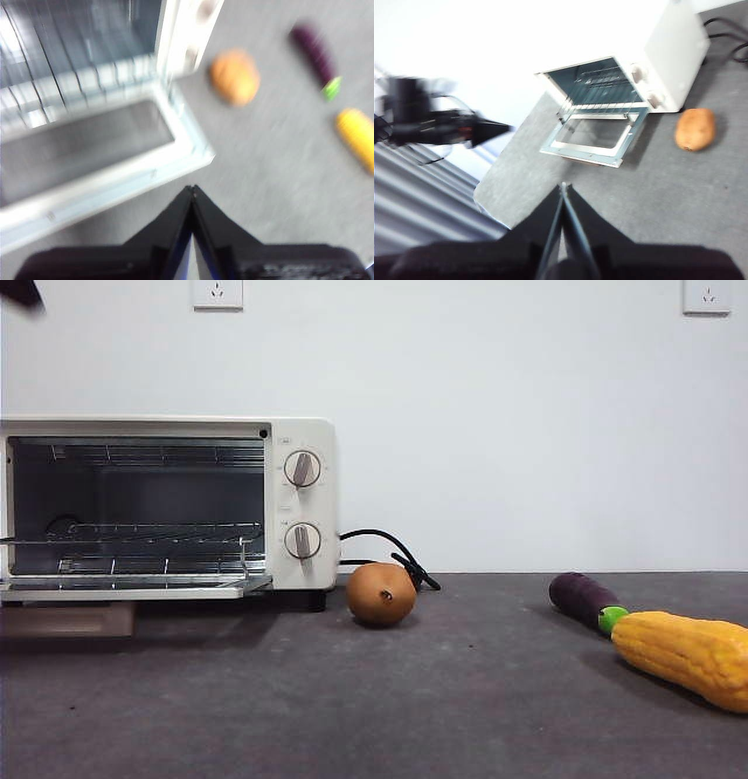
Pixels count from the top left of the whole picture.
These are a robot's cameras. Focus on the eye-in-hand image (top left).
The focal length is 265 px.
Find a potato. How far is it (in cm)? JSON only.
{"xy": [235, 77], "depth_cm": 42.0}
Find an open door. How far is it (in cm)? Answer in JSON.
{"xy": [100, 146], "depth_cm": 37.9}
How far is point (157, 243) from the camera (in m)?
0.080
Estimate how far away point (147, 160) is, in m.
0.339
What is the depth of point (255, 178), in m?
0.414
